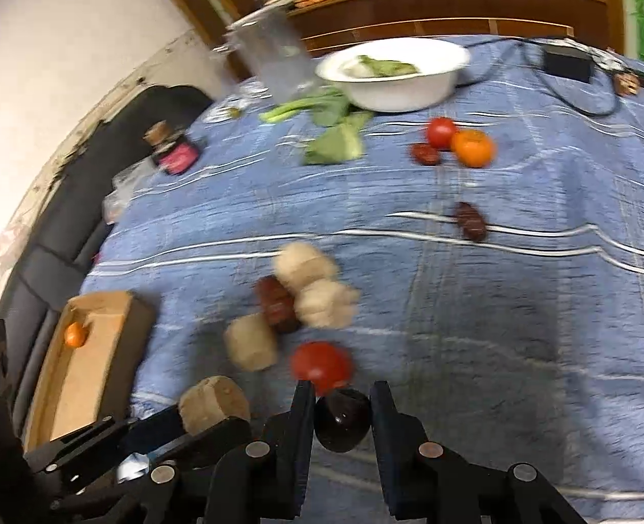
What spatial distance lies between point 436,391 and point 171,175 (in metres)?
0.49

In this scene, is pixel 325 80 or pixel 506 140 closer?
pixel 506 140

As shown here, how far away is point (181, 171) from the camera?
1.452 feet

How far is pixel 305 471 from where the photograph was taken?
0.239 feet

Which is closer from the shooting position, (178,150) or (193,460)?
(193,460)

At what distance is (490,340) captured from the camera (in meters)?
0.14

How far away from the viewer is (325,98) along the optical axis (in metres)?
0.34

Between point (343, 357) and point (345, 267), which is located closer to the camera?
point (343, 357)

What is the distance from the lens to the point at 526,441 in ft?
0.35

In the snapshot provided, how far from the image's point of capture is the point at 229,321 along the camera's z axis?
0.741ft

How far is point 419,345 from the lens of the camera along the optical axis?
15.9 centimetres

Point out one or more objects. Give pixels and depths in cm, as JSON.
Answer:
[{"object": "dark fruit", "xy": [342, 419], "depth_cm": 10.0}, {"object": "counter", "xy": [572, 354], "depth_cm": 11.6}]

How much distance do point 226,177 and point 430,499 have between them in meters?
0.37

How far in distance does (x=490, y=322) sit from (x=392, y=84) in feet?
0.71

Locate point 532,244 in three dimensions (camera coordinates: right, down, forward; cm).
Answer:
(12.8, -1.5, 16.1)

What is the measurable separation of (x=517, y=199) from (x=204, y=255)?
270mm

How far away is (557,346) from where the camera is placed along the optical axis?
0.12 meters

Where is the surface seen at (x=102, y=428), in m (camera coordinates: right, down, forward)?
(-0.135, 0.092, 0.134)
